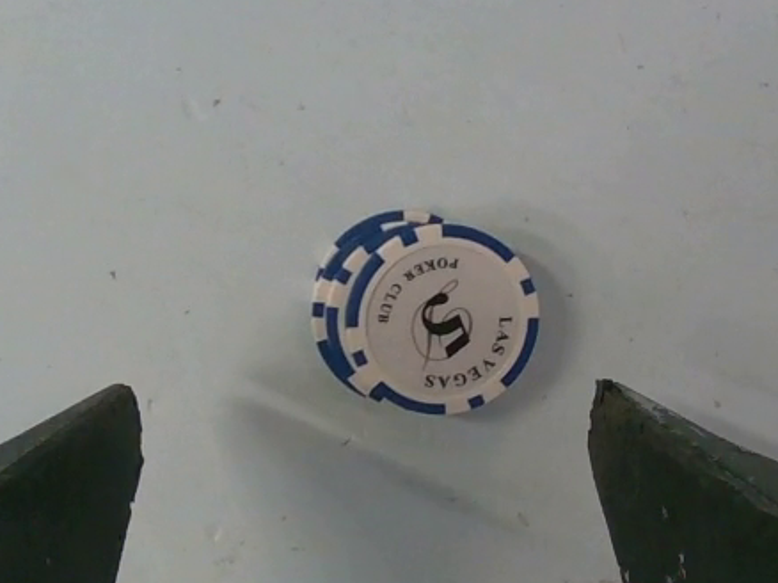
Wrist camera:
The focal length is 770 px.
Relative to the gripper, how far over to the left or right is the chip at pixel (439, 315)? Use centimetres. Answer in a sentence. The TCP must translate sideways to align with the chip at pixel (439, 315), by 1.6 cm to the right.
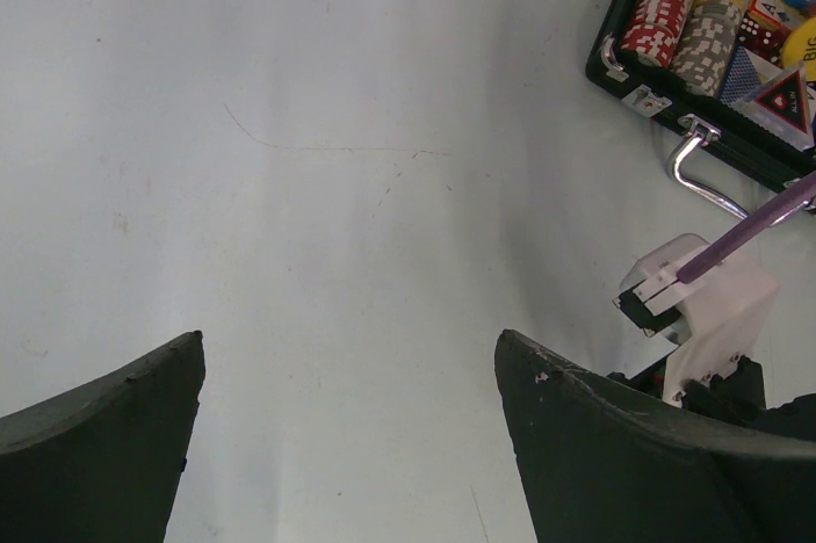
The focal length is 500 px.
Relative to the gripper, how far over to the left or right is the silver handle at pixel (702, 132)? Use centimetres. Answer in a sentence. The TCP must translate sideways to align with the silver handle at pixel (702, 132), by 26.9 cm to the right.
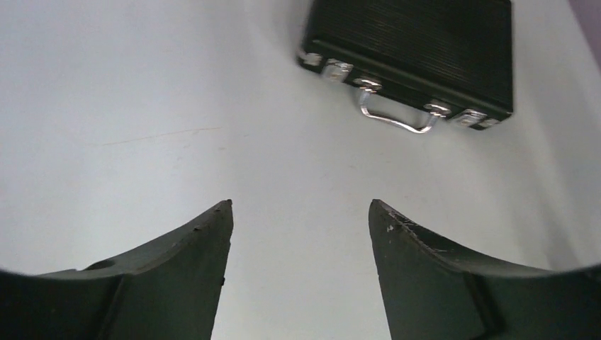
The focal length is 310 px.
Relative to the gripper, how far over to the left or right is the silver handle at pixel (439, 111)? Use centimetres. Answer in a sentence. The TCP must translate sideways to align with the silver handle at pixel (439, 111), by 18.6 cm to the right.
